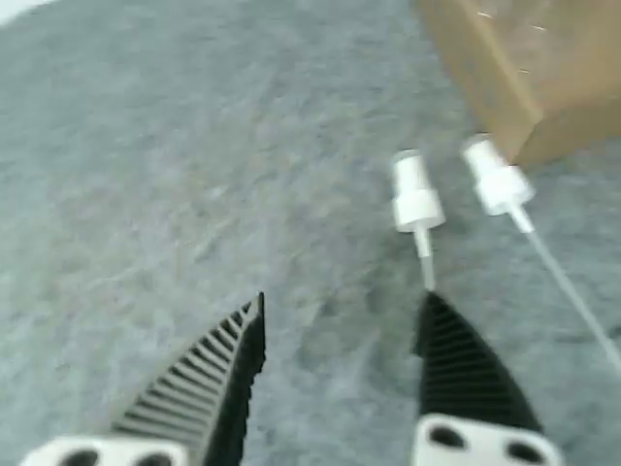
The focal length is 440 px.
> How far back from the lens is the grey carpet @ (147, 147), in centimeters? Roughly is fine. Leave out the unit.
27
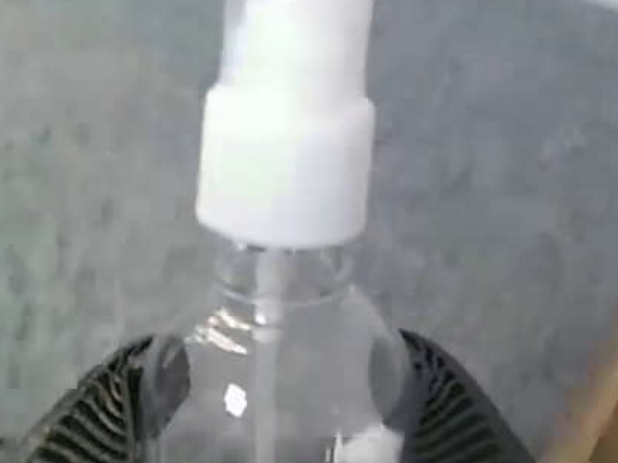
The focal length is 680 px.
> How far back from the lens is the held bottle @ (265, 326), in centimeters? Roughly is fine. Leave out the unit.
10
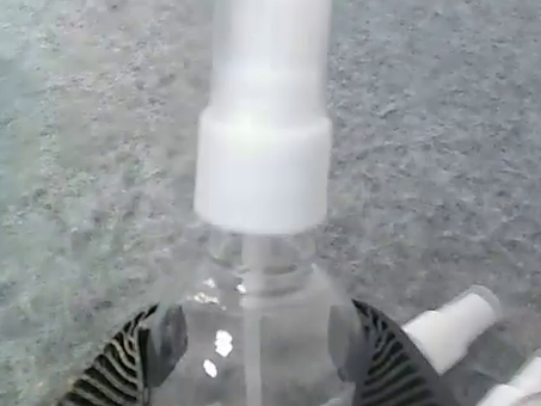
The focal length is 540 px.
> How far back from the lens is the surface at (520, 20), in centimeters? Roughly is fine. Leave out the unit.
39
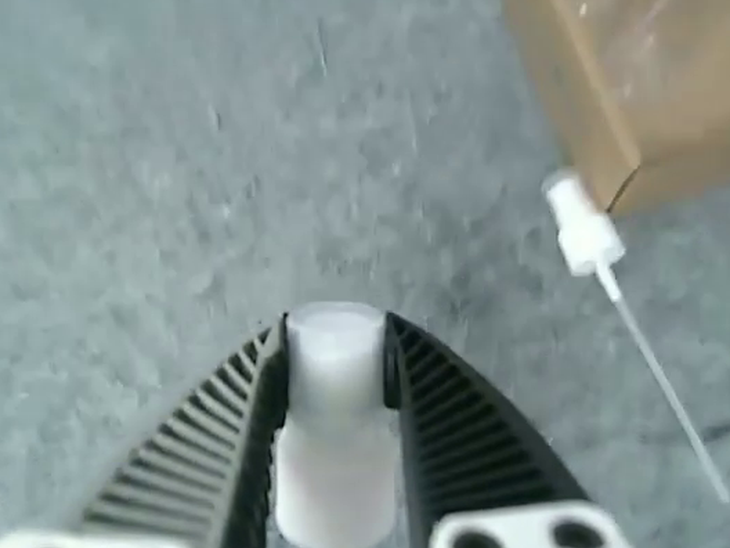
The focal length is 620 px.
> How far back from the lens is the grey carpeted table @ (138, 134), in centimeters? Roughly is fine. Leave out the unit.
34
